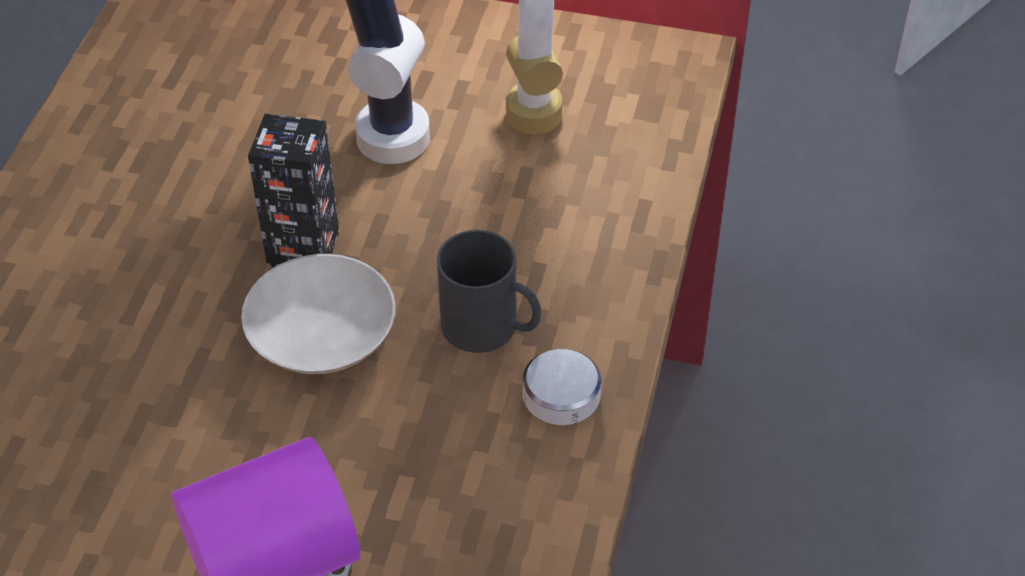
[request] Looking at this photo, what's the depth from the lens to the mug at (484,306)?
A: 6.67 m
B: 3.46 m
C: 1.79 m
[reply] C
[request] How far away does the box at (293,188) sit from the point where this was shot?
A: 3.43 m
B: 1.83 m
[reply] B
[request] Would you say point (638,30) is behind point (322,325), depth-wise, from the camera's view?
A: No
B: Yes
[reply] B
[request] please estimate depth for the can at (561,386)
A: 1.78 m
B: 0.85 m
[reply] A
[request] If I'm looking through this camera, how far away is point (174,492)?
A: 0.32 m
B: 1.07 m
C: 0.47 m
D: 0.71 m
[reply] B
